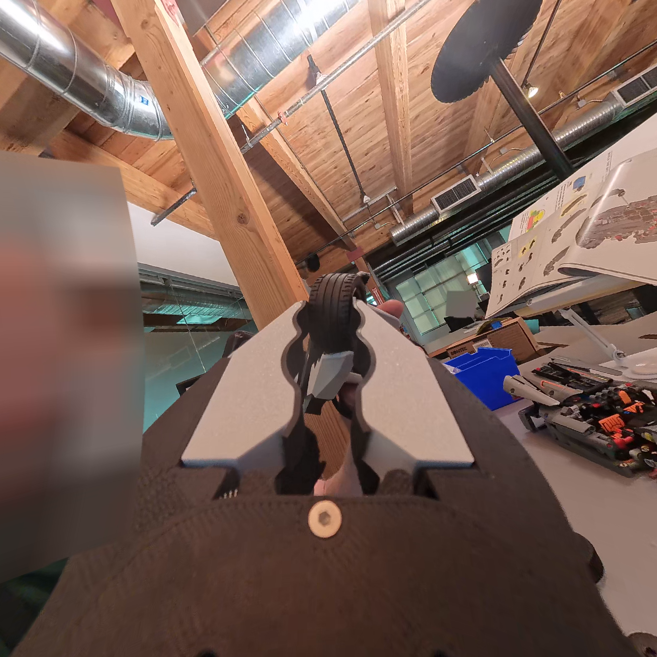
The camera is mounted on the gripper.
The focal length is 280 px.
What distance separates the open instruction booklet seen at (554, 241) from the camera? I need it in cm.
52.0 cm
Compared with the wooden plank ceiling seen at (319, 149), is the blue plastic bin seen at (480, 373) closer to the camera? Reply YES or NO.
YES
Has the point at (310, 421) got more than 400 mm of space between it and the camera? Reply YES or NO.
YES
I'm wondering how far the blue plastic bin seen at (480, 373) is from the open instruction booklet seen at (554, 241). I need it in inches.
11.3 in
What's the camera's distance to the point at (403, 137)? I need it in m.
3.170 m
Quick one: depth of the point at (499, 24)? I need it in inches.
38.6 in
